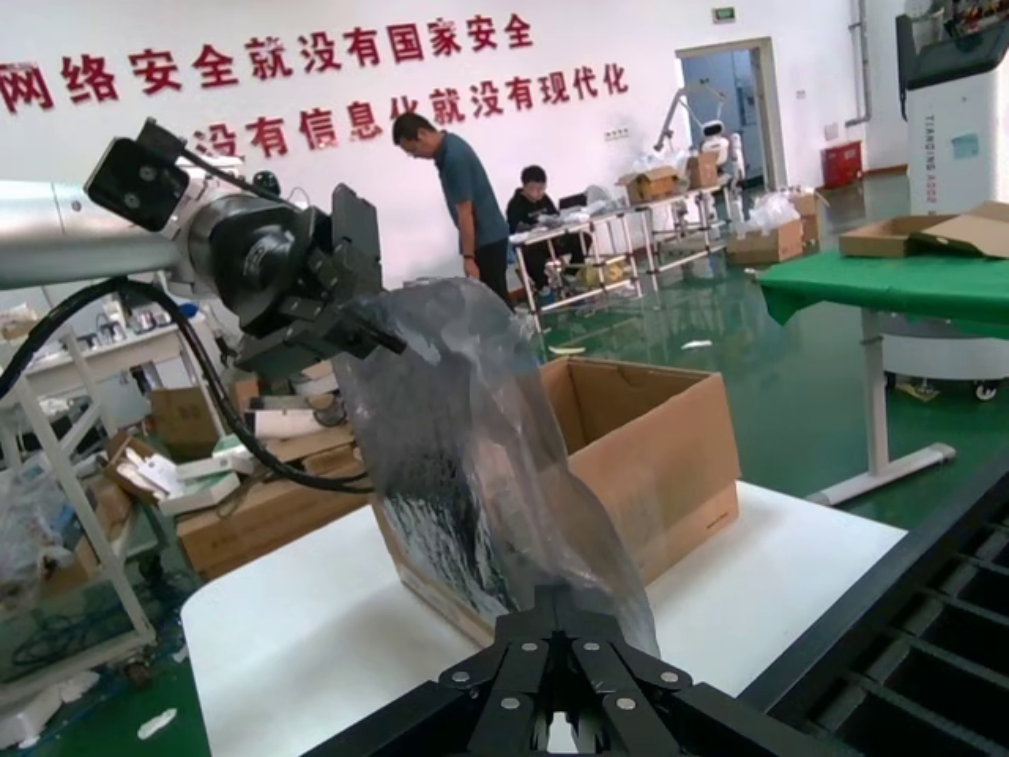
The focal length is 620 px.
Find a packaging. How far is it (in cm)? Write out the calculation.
Pixel: (653, 185)
Edge pixels: (626, 190), (678, 179)
Apparent size = sqrt((678 - 626)^2 + (190 - 179)^2) = 53 px
True size ≈ 42.1 cm
Depth = focal length * true size / apparent size = 620 * 42.1 / 53 = 492.5 cm
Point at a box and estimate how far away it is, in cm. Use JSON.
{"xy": [759, 248], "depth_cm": 466.1}
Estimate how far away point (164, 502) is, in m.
1.877
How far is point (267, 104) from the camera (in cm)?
452.3
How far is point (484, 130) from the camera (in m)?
5.240
